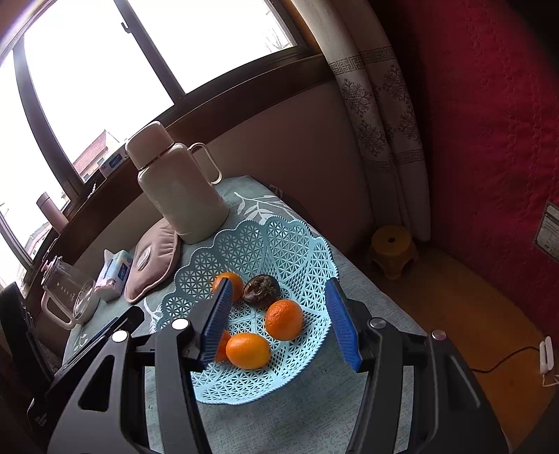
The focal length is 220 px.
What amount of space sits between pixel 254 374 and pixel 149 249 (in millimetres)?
340

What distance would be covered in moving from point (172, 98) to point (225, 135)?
0.822 ft

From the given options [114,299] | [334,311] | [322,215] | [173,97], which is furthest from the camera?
[322,215]

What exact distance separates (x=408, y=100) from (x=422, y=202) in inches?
16.81

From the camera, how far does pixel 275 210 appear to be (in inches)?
14.52

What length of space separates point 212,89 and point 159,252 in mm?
574

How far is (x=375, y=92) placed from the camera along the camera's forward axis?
1.839 ft

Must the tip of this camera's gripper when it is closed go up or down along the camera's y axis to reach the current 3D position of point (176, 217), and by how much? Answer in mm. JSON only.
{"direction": "up", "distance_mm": 58}

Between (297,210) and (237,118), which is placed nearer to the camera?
(237,118)

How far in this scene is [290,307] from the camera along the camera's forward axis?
183 mm

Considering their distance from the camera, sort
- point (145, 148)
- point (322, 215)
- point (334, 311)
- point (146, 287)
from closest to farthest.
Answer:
point (334, 311)
point (145, 148)
point (146, 287)
point (322, 215)

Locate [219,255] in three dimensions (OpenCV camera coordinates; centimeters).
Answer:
(-7.9, 3.6, 28.6)

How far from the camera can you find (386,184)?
0.781 metres

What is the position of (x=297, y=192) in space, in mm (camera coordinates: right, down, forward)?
(76, -134, 784)

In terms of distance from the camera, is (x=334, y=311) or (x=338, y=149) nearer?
(x=334, y=311)

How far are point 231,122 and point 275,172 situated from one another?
230 mm

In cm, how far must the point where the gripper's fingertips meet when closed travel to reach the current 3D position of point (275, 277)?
13.1

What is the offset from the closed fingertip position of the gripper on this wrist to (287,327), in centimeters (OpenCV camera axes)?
(0.8, 5.0, 4.5)

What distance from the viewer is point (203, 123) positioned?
21.77 inches

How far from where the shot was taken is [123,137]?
57.4 cm

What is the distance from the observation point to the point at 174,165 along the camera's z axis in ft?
1.103

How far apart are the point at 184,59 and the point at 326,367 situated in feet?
2.882

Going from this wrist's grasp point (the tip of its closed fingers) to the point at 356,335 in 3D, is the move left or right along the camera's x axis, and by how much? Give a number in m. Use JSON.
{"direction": "right", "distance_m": 0.030}

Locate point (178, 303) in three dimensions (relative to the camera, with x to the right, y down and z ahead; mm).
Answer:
(-128, 97, 246)

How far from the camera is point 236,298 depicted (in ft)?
0.828

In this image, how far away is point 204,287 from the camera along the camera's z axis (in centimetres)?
27.2

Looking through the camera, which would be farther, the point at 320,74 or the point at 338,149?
the point at 338,149
